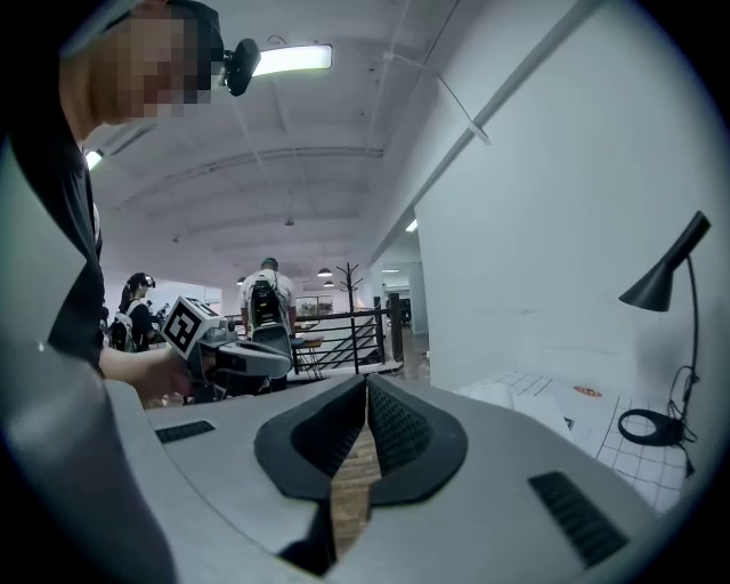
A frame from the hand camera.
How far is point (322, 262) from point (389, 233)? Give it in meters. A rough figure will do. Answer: 3.3
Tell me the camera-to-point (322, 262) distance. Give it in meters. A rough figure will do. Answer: 5.3
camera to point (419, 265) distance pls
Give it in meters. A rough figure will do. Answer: 4.9
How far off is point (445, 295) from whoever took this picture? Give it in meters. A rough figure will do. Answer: 1.3
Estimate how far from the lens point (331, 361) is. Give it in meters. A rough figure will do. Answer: 2.6
